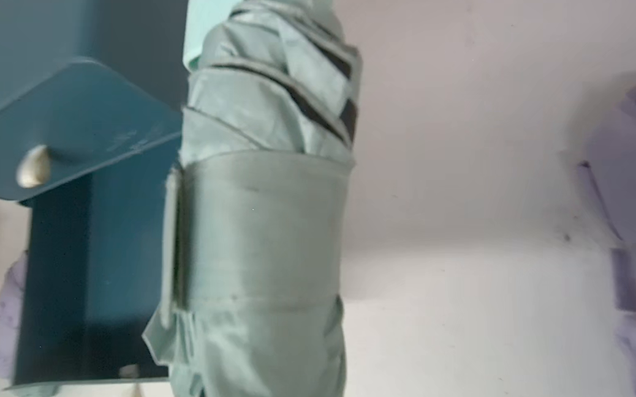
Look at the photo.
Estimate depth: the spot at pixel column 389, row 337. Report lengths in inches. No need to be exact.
Close to 12 in.

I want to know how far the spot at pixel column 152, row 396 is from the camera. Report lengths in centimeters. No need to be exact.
I'd say 35 cm.

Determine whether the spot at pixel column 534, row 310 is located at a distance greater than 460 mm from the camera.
no

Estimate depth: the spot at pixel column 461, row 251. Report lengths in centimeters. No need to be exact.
I'd estimate 29 cm.

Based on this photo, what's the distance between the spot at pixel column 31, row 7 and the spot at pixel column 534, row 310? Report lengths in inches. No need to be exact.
Best guess: 13 in.

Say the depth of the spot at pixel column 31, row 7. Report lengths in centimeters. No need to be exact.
Roughly 19 cm from the viewpoint.

